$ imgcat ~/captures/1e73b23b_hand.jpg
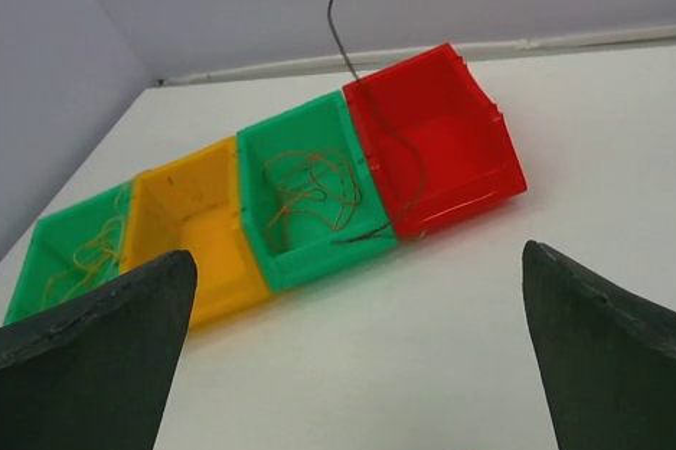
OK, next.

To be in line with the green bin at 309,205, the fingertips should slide 63 mm to the left.
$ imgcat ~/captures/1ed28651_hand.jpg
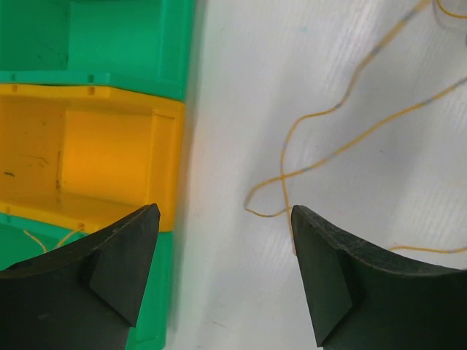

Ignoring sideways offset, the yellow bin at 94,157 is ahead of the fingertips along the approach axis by 140 mm.
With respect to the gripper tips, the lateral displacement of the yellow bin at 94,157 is 153 mm to the left.
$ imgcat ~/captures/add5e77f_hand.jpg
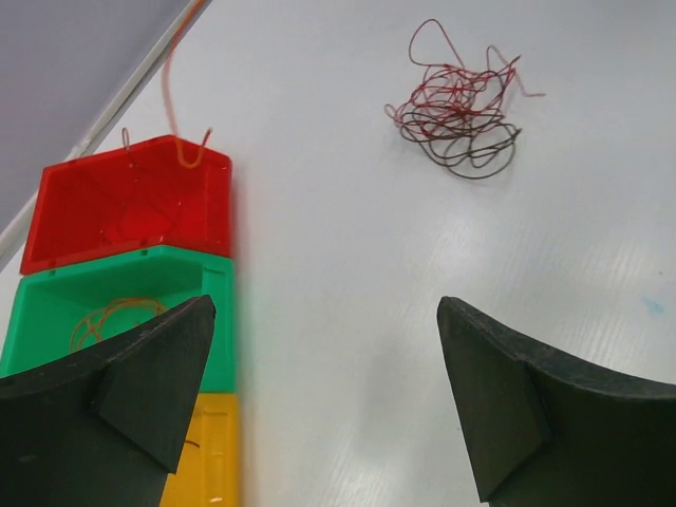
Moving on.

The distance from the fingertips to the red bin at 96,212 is 399 mm.
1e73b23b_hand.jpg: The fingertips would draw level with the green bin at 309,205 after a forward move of 285 mm.
